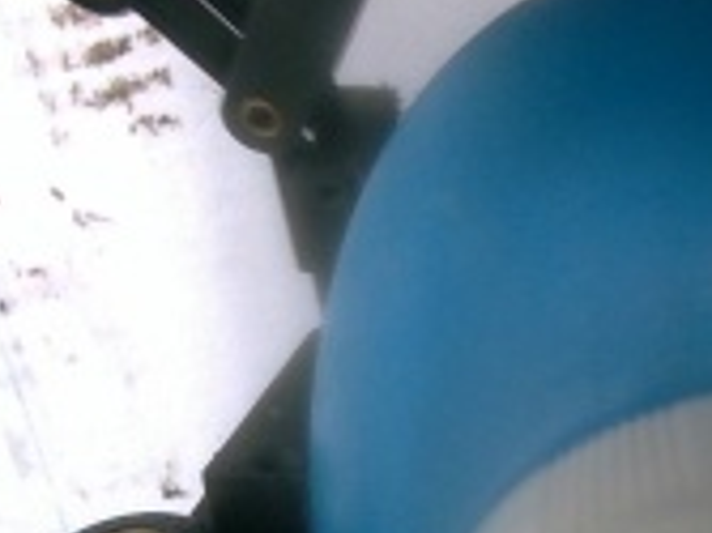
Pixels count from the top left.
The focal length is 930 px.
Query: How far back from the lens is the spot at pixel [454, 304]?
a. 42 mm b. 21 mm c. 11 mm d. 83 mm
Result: d. 83 mm
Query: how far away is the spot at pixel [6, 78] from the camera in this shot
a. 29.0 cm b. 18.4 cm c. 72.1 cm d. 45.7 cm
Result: a. 29.0 cm
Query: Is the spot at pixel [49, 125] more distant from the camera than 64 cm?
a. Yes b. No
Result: b. No
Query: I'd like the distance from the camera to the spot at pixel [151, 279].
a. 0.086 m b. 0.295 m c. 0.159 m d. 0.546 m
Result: b. 0.295 m
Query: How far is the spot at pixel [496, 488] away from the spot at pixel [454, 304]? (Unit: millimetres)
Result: 17 mm
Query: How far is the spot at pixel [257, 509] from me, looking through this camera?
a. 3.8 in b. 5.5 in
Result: a. 3.8 in
